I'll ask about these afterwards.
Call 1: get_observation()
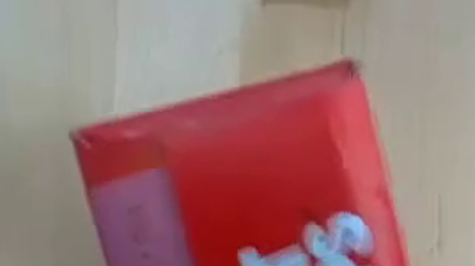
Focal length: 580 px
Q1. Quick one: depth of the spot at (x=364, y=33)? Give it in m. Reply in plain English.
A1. The distance between the lens and the spot at (x=364, y=33) is 0.213 meters.

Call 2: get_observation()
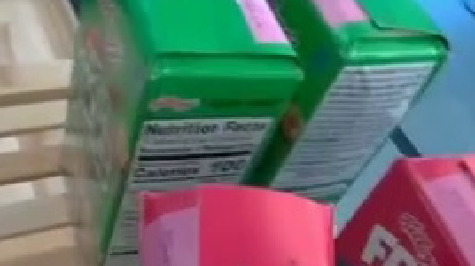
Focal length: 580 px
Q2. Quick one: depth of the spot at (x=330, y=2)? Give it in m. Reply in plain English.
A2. From the lens, the spot at (x=330, y=2) is about 0.166 meters away.

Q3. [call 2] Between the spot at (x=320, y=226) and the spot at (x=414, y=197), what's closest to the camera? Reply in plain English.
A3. Of the spot at (x=320, y=226) and the spot at (x=414, y=197), the camera is closer to the spot at (x=320, y=226).

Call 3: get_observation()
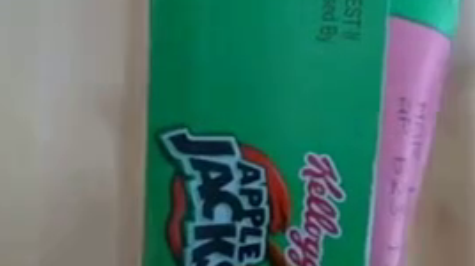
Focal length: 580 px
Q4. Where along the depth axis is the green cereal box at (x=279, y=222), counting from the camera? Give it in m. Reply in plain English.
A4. The depth of the green cereal box at (x=279, y=222) is 0.072 meters.

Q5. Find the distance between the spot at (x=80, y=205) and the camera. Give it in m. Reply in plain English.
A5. The spot at (x=80, y=205) is at a depth of 0.218 meters.

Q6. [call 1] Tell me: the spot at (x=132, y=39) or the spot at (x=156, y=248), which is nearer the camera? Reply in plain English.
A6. Depth-wise, of the spot at (x=132, y=39) and the spot at (x=156, y=248), the nearer is the spot at (x=156, y=248).

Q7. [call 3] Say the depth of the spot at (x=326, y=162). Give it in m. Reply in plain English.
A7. As far as I can tell, the spot at (x=326, y=162) is 0.072 meters from the camera.

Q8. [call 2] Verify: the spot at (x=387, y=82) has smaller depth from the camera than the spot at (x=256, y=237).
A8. Nope

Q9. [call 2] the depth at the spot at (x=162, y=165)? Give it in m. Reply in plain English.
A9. Seen from the camera, the spot at (x=162, y=165) lies at a depth of 0.157 meters.

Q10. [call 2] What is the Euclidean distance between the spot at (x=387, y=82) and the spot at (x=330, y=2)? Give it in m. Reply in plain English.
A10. The Euclidean distance from the spot at (x=387, y=82) to the spot at (x=330, y=2) measures 0.027 meters.

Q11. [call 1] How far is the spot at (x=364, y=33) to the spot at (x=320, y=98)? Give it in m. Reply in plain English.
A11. In the real scene, the spot at (x=364, y=33) and the spot at (x=320, y=98) are separated by 0.140 meters, point to point.

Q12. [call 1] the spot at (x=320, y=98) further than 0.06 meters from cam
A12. Yep

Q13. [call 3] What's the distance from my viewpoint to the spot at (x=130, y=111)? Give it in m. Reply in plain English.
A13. The distance between the lens and the spot at (x=130, y=111) is 0.236 meters.

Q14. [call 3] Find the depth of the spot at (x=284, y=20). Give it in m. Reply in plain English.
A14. The spot at (x=284, y=20) lies at roughly 0.075 meters from the camera.

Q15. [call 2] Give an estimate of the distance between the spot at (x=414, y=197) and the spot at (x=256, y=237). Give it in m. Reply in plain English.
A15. The Euclidean distance from the spot at (x=414, y=197) to the spot at (x=256, y=237) measures 0.061 meters.

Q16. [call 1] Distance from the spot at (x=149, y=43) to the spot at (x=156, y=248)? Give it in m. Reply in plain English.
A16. A straight line from the spot at (x=156, y=248) to the spot at (x=149, y=43) would be 0.138 meters long.

